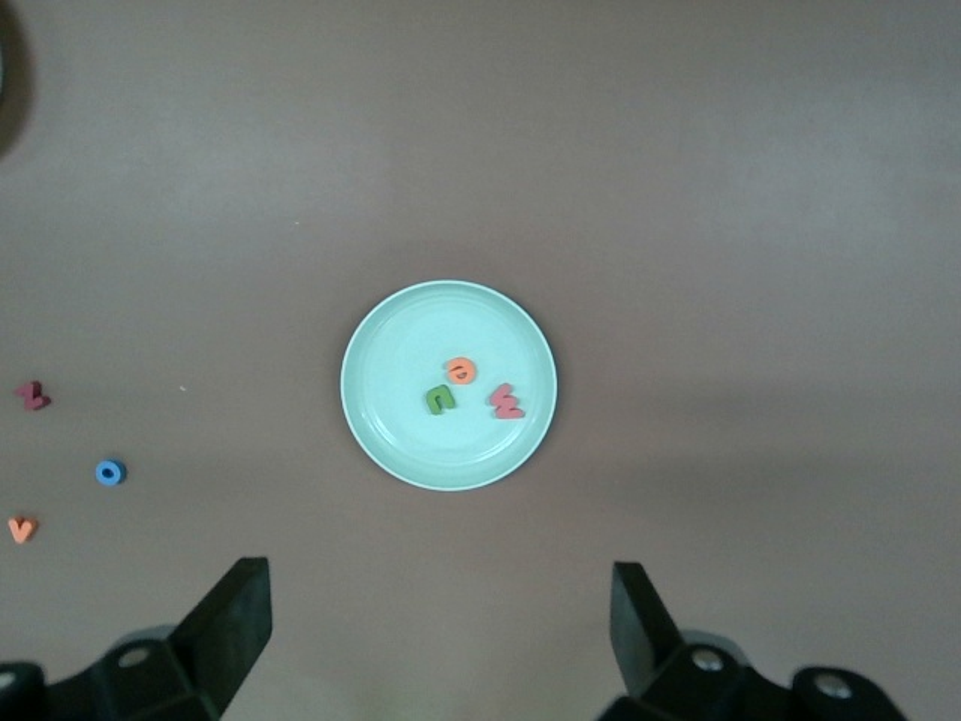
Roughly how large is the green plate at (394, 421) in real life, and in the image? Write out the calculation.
True size ≈ 20.1 cm
Edge pixels: (340, 385), (557, 385)
Size in the image = 557 - 340 = 217 px
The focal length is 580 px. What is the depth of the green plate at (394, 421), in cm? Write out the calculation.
Distance = focal length · true size / size in the image = 580 · 20.1 / 217 = 53.7 cm
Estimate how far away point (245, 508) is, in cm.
58.5
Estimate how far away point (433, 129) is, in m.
0.52
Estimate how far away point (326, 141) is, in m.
0.52
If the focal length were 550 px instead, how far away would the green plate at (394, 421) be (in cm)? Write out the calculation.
Distance = focal length · true size / size in the image = 550 · 20.1 / 217 = 50.9 cm
